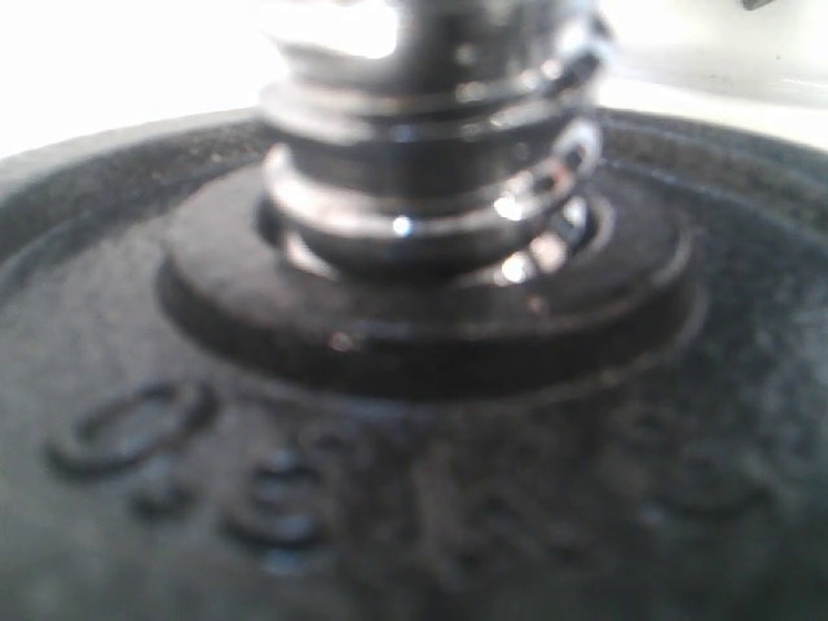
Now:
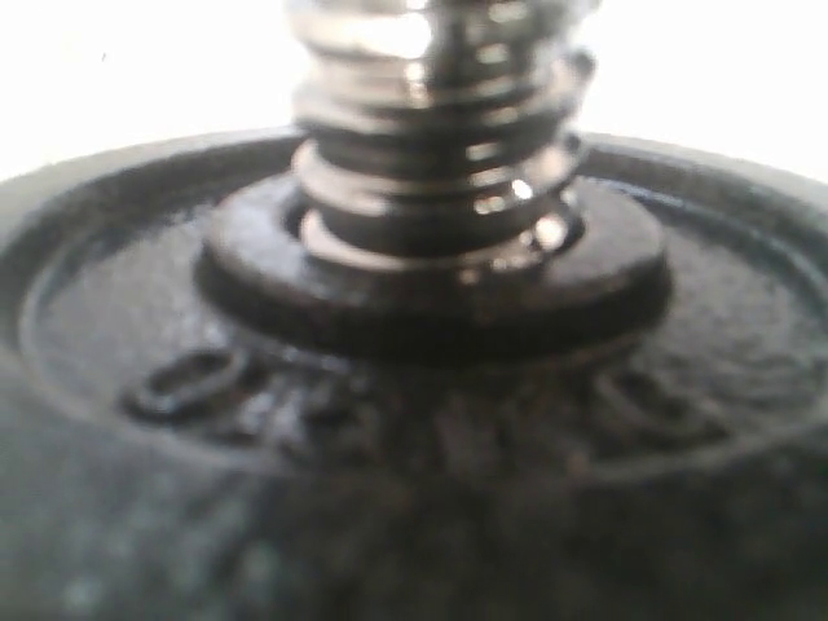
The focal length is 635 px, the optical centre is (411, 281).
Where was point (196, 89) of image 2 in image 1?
out of view
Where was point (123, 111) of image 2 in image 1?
out of view
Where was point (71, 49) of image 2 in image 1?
out of view
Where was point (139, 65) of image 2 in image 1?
out of view
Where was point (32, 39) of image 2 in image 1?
out of view
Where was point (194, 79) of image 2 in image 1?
out of view
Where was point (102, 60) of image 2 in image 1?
out of view
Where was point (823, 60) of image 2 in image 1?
out of view
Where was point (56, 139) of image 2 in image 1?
out of view
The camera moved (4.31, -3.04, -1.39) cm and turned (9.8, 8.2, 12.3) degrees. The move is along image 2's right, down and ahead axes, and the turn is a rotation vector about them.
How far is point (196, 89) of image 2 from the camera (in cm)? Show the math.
Same point in image 1: out of view, so can't triangulate
Depth ≈ 31.5 cm
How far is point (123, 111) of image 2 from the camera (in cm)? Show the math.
Same point in image 1: out of view, so can't triangulate
Depth ≈ 31.7 cm
